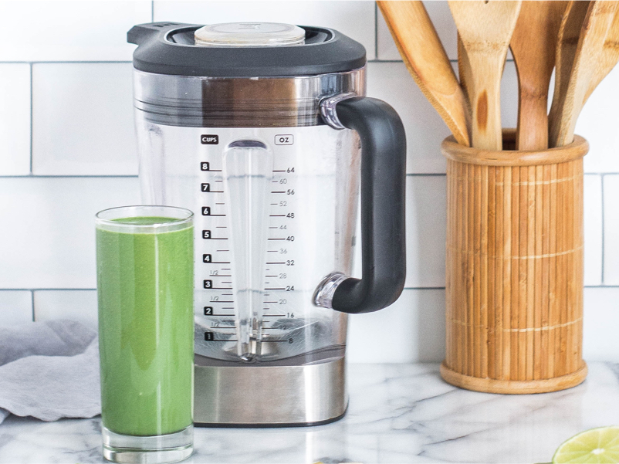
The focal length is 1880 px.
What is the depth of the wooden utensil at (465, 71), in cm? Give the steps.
Endpoints: (458, 32), (470, 110)
Actual size ≈ 5.9 cm
Size in the image = √((470 - 458)² + (110 - 32)²) = 79 px
Distance = focal length · actual size / size in the image = 1880 · 5.9 / 79 = 140.4 cm
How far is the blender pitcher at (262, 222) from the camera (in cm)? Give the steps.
Endpoints: (262, 22), (295, 425)
Actual size ≈ 28.3 cm
Size in the image = √((295 - 262)² + (425 - 22)²) = 404 px
Distance = focal length · actual size / size in the image = 1880 · 28.3 / 404 = 131.7 cm
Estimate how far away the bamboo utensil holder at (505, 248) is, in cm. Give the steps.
Endpoints: (512, 144), (510, 393)
Actual size ≈ 18.5 cm
Size in the image = √((512 - 510)² + (393 - 144)²) = 249 px
Distance = focal length · actual size / size in the image = 1880 · 18.5 / 249 = 139.7 cm
